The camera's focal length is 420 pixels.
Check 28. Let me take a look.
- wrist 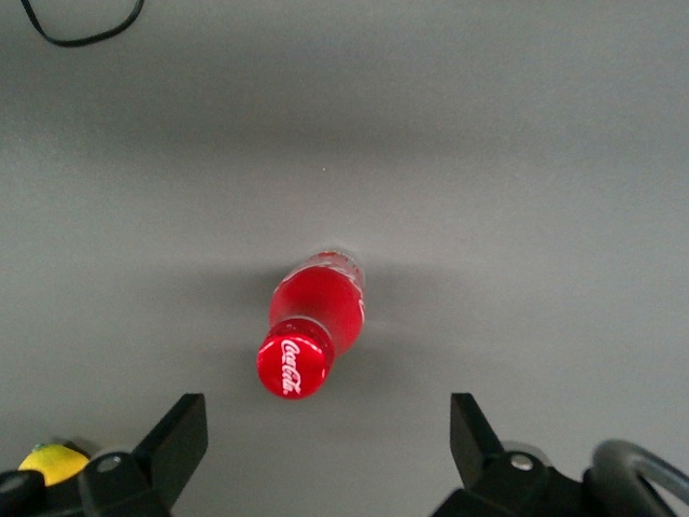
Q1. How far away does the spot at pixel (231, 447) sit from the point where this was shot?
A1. approx. 348 millimeters

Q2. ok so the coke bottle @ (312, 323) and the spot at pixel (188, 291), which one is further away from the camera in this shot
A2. the spot at pixel (188, 291)

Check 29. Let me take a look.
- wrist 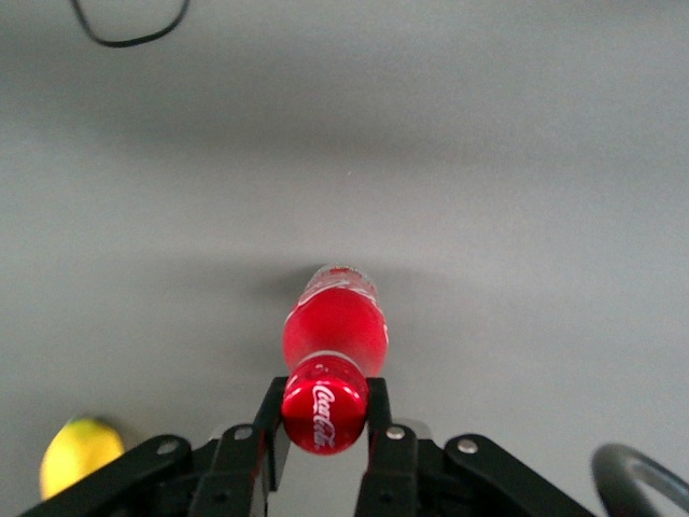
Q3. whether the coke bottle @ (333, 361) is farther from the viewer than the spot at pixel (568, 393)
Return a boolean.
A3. false

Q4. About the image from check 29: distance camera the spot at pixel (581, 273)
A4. approx. 347 millimeters

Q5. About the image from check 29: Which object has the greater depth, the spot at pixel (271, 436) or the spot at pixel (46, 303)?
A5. the spot at pixel (46, 303)

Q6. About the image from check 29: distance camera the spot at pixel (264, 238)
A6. approx. 349 millimeters

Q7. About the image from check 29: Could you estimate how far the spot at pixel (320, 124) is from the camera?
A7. approx. 336 millimeters

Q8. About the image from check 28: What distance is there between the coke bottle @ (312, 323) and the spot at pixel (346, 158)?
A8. approx. 190 millimeters

